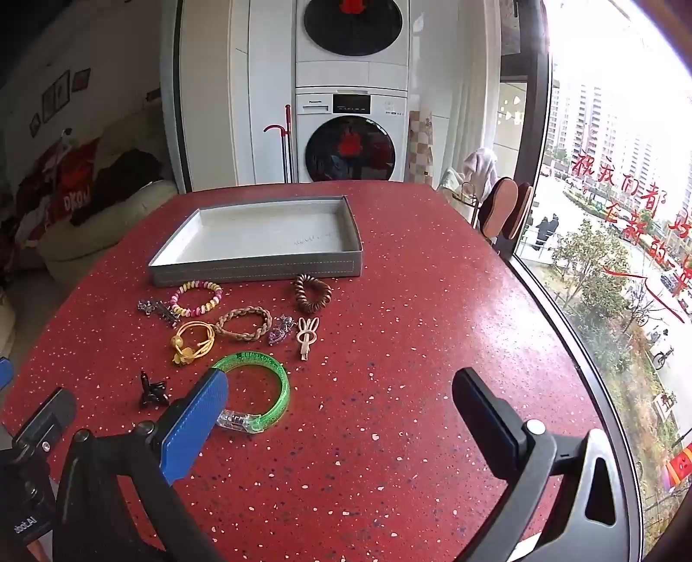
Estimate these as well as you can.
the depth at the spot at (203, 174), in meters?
1.091 m

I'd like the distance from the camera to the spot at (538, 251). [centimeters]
160.5 cm

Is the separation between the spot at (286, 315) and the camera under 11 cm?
no

